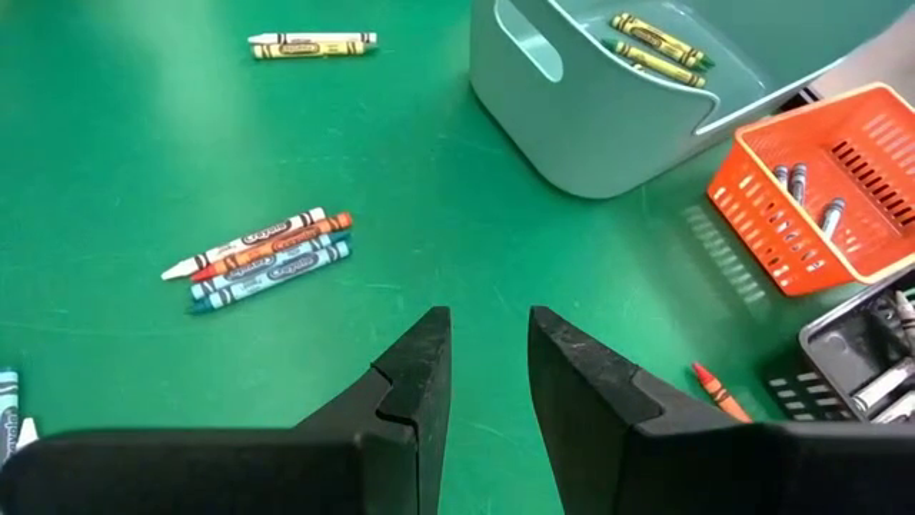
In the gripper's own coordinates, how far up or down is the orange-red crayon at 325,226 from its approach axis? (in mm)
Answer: 26mm down
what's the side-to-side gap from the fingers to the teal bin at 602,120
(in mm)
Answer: 64mm to the right
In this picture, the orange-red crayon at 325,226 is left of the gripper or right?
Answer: Left
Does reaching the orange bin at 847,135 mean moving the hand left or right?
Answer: Right
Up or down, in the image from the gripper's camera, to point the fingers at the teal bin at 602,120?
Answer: Up
